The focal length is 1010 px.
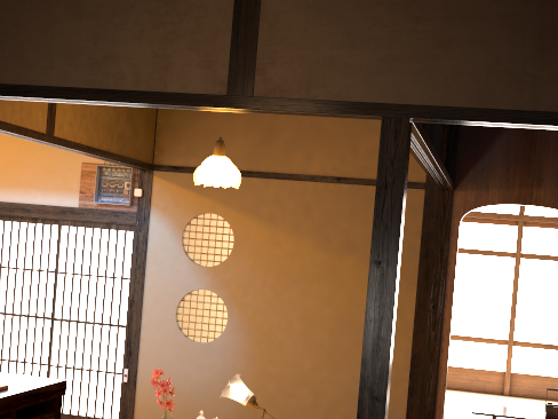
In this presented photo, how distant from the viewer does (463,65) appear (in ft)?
12.2

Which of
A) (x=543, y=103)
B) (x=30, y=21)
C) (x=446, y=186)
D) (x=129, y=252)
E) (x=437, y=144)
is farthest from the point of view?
(x=129, y=252)

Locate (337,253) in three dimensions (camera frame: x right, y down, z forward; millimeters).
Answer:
(448, 336, 7707)

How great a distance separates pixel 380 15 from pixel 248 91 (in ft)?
1.85

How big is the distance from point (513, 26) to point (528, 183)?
3.90 metres

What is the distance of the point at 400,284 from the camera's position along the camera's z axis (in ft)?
24.9

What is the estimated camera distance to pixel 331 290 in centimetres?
770

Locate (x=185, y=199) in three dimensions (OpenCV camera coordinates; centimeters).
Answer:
(-73, -7, 798)

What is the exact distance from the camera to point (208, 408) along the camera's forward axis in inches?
309

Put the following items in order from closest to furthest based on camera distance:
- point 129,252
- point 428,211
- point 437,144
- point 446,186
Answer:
point 437,144
point 446,186
point 428,211
point 129,252

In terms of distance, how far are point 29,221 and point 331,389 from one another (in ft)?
9.27

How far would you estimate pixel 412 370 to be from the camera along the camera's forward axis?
7.53 meters

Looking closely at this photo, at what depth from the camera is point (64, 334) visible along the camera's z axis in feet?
33.0

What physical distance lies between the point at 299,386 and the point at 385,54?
4.38m

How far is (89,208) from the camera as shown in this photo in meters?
8.13

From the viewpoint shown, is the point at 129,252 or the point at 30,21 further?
the point at 129,252

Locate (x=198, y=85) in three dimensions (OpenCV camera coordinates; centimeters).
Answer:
(-31, -48, 393)

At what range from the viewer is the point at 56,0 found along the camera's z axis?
407 centimetres

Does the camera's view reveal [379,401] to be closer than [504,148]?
Yes

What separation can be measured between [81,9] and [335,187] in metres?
3.93

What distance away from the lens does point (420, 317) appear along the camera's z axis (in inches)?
297

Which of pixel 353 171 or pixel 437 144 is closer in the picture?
pixel 437 144

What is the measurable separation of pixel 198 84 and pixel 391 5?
0.79m
